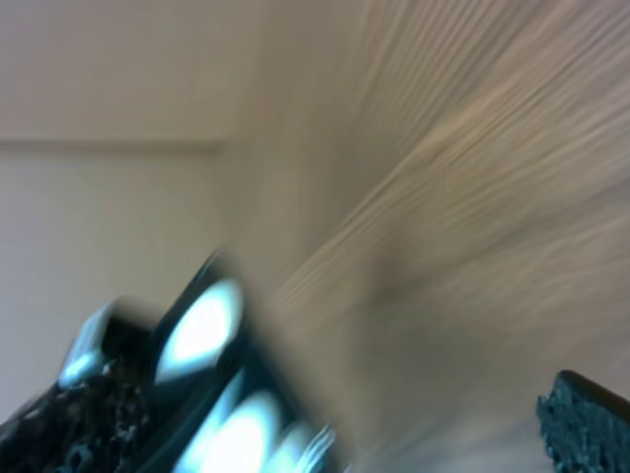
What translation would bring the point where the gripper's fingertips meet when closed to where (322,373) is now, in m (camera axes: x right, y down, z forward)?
(0.000, 0.100, 0.325)

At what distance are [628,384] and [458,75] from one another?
0.151 meters

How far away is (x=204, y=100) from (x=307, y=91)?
1.357 ft

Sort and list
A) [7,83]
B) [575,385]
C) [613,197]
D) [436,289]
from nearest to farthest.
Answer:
[575,385] → [613,197] → [436,289] → [7,83]

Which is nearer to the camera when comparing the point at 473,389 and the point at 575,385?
the point at 575,385

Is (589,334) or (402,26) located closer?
(589,334)

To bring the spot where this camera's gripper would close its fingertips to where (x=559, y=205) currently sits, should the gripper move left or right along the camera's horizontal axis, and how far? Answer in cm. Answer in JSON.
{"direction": "right", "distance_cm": 8.9}

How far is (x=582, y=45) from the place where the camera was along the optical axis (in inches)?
5.69

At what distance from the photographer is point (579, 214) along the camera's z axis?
0.152 meters

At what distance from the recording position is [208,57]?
649 millimetres

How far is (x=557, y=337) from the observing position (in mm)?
167

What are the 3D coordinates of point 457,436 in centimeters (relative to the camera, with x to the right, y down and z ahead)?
(8.1, 11.3, 23.4)

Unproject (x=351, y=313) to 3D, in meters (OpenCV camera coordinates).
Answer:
(0.030, 0.062, 0.345)

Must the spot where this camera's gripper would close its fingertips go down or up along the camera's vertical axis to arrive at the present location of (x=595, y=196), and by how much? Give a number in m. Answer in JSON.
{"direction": "up", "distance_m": 0.049}

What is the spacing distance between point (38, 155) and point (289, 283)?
26.36 inches

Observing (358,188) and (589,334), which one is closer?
(589,334)

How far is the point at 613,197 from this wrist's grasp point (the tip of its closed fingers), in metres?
0.117

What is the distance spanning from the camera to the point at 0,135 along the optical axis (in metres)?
0.742

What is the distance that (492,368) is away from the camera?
20.3 centimetres

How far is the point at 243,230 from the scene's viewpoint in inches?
26.44

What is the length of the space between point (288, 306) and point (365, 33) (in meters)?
0.317

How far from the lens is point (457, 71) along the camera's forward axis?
0.669 ft

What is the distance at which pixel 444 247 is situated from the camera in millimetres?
228

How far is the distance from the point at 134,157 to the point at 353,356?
69.5 cm

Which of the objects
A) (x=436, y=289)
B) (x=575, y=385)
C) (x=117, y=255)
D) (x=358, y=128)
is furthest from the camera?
(x=117, y=255)

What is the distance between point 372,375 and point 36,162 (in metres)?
0.856

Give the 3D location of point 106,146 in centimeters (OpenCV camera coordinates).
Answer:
(-38.4, -16.7, 82.0)
